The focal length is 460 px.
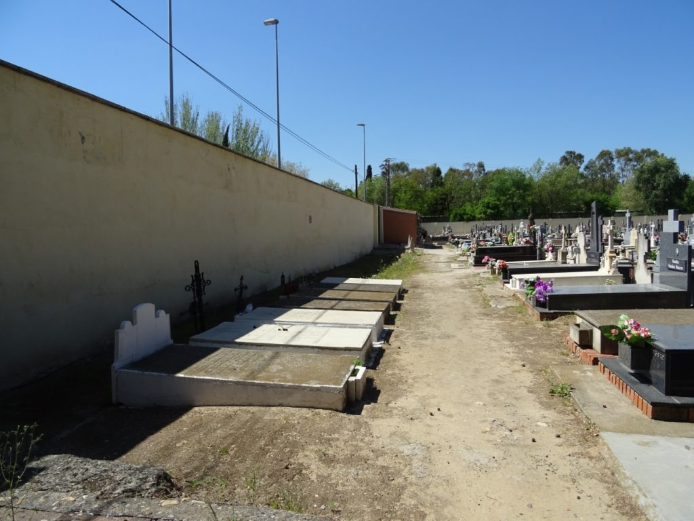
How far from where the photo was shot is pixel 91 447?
135 inches

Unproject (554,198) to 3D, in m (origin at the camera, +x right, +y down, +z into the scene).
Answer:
(27.53, -8.25, 61.06)

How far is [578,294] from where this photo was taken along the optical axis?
820cm

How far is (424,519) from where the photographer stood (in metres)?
2.60

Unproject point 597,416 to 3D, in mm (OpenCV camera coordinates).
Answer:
(2159, 1347, 3959)

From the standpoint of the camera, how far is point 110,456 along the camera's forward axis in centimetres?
329

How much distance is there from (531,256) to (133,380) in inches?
660

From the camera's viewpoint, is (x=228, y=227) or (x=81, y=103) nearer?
(x=81, y=103)

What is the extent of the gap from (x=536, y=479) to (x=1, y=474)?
10.5ft

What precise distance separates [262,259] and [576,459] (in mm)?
8865

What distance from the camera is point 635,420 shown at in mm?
3891

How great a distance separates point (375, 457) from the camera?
3311 millimetres

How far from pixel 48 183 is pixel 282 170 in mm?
8361

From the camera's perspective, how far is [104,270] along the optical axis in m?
5.85

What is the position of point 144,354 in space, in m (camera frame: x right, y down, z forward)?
(-2.08, 0.96, 4.70)

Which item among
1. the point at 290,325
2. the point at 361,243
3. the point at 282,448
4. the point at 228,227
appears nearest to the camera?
the point at 282,448

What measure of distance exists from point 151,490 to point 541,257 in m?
17.3

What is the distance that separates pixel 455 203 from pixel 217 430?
68868 millimetres

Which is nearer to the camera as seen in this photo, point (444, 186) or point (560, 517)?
point (560, 517)

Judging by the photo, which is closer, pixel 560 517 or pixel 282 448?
pixel 560 517

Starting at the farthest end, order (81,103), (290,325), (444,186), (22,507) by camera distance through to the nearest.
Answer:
(444,186)
(290,325)
(81,103)
(22,507)

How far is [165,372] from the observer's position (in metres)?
4.22

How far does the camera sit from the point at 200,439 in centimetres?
353
